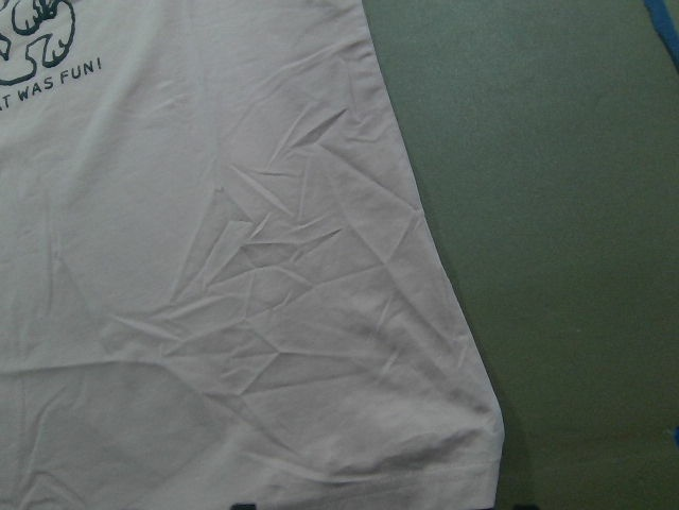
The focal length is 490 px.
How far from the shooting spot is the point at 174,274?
0.986 ft

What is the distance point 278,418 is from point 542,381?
139 millimetres

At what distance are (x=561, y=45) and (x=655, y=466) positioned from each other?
22.5 centimetres

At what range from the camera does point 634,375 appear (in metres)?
0.236

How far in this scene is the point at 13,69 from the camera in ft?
1.194

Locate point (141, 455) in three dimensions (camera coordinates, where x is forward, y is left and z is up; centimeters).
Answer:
(28.1, 11.4, -11.6)

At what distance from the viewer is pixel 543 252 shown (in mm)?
257

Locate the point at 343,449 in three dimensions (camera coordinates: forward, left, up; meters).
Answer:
(0.257, -0.001, -0.103)

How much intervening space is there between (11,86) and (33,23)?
0.172ft

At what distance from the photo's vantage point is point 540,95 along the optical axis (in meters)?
0.275

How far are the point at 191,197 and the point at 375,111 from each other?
0.126 meters

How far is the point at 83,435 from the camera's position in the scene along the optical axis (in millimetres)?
291

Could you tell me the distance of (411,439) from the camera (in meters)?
0.250

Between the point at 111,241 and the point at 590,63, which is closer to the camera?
the point at 590,63

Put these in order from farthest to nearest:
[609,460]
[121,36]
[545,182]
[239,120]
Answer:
1. [121,36]
2. [239,120]
3. [545,182]
4. [609,460]

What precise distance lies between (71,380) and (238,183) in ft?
0.519

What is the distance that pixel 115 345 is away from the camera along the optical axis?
0.299 meters

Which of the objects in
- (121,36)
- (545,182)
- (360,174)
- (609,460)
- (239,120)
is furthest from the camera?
(121,36)

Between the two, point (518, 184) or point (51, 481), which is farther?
point (51, 481)

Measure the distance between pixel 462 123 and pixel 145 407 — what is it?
0.246 metres

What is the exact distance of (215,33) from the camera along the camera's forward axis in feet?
1.090

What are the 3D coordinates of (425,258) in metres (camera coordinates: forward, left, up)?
(0.269, -0.047, -0.003)

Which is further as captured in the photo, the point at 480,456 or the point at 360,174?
the point at 360,174
